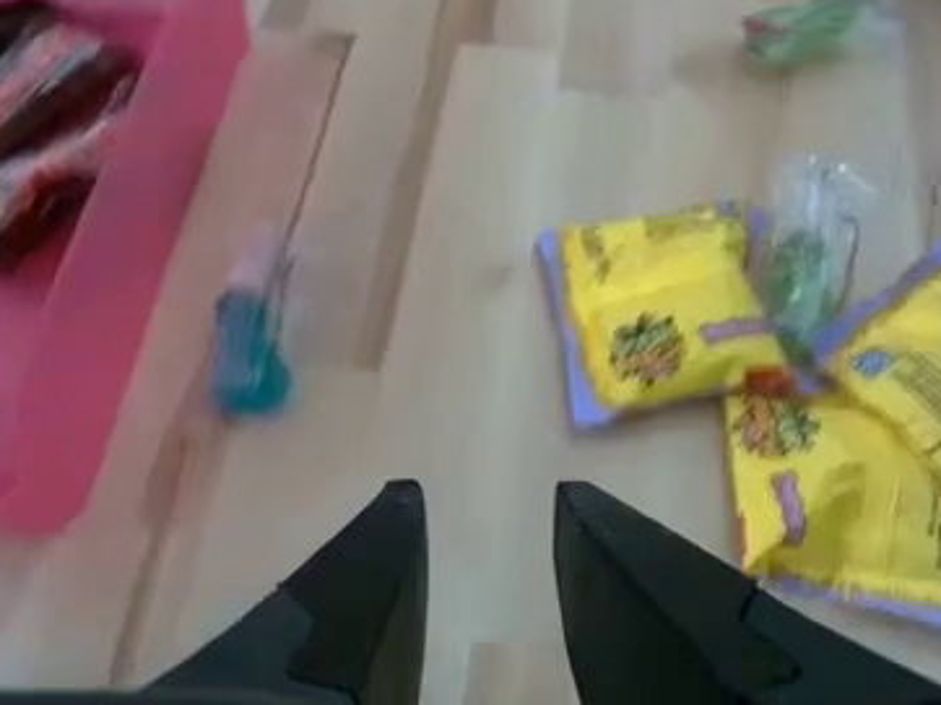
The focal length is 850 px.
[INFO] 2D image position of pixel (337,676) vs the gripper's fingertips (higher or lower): lower
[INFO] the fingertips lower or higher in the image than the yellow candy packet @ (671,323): lower
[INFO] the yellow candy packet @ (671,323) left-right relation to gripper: right
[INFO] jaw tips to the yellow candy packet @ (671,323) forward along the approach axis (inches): 6
